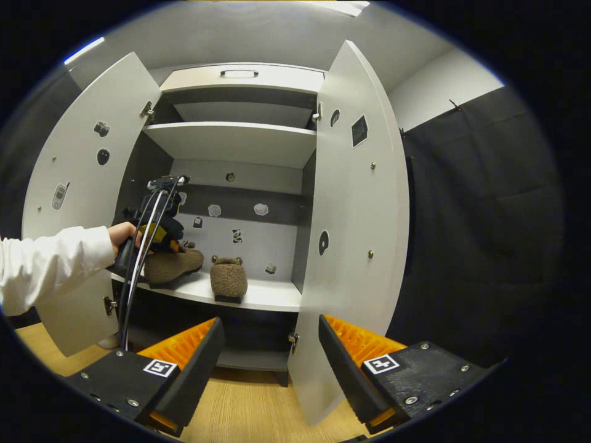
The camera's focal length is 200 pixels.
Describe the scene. A pale cabinet stands open in a room with a wooden floor and dark curtain-like material to the right. A person in a white sleeve reaches in from the left holding a dark device, near fuzzy brown footwear on a shelf. Two black and orange gripper fingers are visible at the bottom.
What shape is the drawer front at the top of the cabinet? It is a long, thin rectangle.
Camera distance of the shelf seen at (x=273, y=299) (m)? 0.408 m
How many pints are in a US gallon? Eight pints
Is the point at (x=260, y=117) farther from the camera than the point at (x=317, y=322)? Yep
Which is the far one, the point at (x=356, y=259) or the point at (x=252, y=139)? The point at (x=252, y=139)
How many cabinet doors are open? Two cabinet doors are open.
